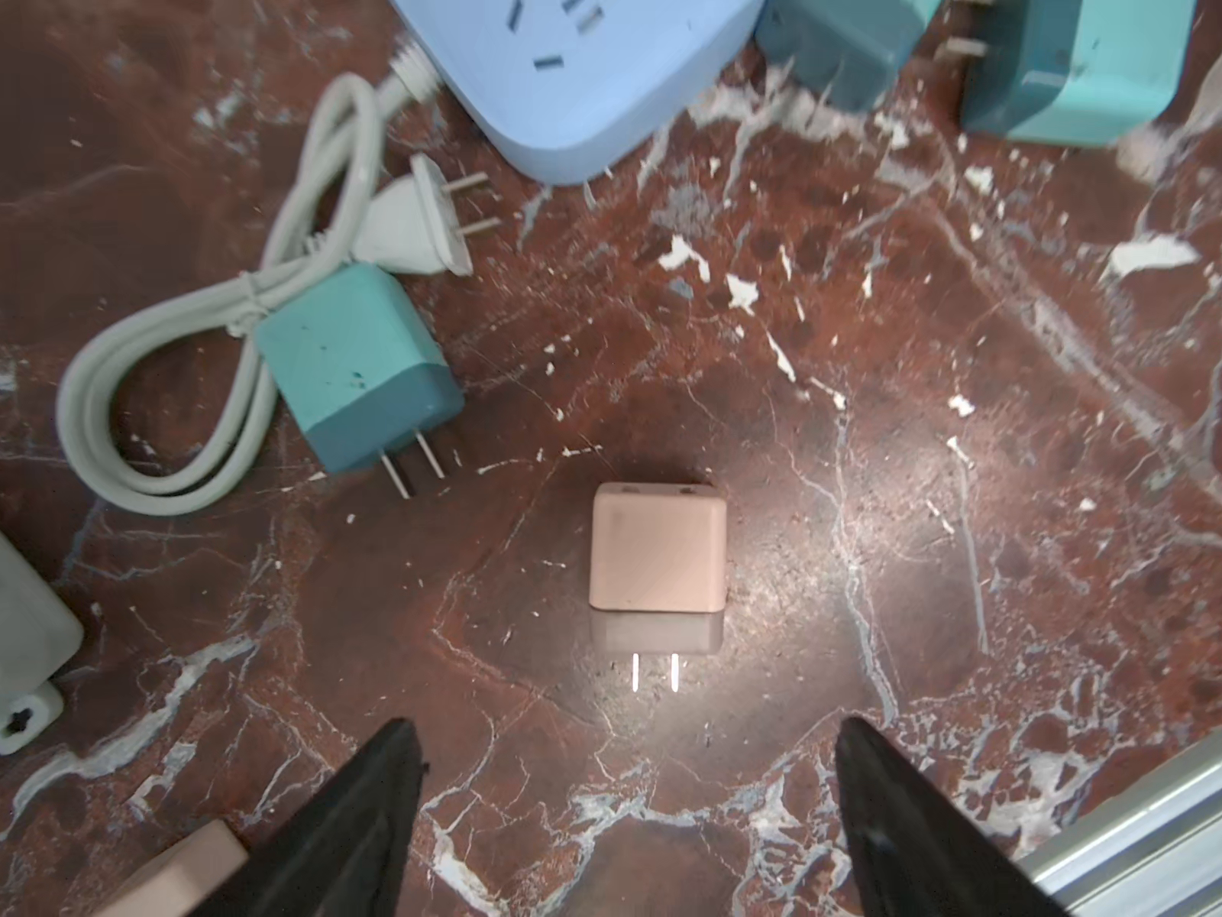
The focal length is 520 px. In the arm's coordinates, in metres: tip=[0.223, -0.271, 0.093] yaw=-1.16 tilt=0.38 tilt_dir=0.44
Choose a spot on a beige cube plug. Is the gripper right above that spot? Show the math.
Beige cube plug: pixel (659, 552)
Going straight down, the gripper lands at: (626, 618)
Error right in the image ≈ 0.011 m
Error up in the image ≈ 0.019 m
Image right, in the arm's axes = (cos(yaw), sin(yaw)) = (cos(-1.16), sin(-1.16)) = (0.399, -0.917)
Image up, in the arm's axes = (-sin(yaw), cos(yaw)) = (0.917, 0.399)
Move = error right × image right + error up × image up = 0.011 × (0.399, -0.917) + 0.019 × (0.917, 0.399) = (0.022, -0.003) m
Target = tip + move = (0.223, -0.271) + (0.022, -0.003) = (0.245, -0.274) m
Distance to move = √(0.022² + (-0.003)²) = 0.022 m
Lined up (within 0.02 m)? 0.022 ≥ 0.02, so no
